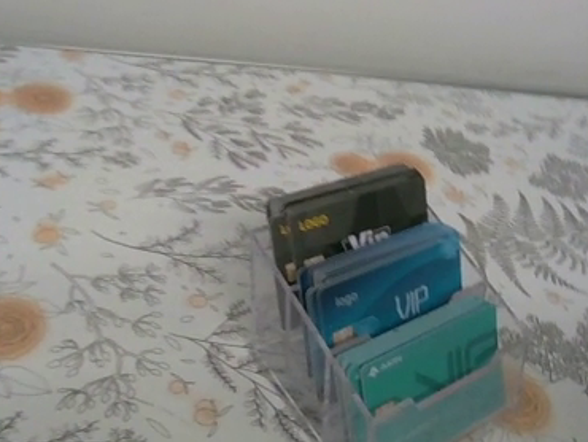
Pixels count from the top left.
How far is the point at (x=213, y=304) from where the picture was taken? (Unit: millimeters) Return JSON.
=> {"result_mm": 333}
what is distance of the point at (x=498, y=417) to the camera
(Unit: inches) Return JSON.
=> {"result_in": 12.4}
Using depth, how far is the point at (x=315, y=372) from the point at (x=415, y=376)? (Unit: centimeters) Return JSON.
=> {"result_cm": 4.4}
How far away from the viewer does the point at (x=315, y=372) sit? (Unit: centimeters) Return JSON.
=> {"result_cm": 27.3}
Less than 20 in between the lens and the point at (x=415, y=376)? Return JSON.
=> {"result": true}
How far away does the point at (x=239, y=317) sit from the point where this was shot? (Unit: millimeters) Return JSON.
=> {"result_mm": 330}
